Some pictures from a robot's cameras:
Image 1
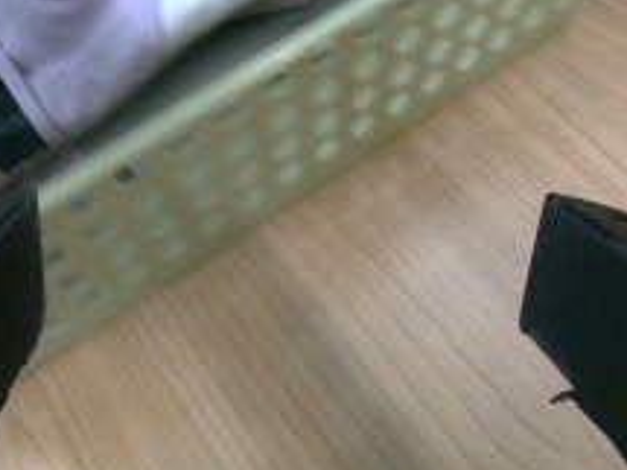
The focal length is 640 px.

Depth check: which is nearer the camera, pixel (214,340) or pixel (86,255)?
Pixel (86,255).
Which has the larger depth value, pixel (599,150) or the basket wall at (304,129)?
Pixel (599,150).
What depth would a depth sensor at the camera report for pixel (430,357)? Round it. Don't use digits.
Twenty centimetres.
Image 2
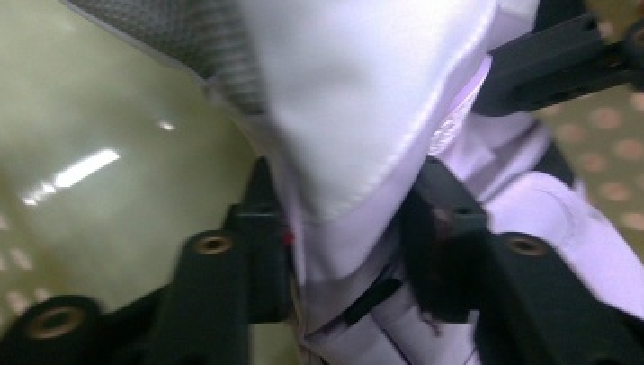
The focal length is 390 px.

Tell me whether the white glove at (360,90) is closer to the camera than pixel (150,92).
Yes.
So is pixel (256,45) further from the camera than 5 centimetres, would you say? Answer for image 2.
Yes.
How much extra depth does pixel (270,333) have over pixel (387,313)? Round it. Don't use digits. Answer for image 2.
Six centimetres.
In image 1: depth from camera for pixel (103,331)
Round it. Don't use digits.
Twenty-one centimetres.
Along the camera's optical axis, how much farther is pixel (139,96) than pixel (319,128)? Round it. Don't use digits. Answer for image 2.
Eight centimetres.
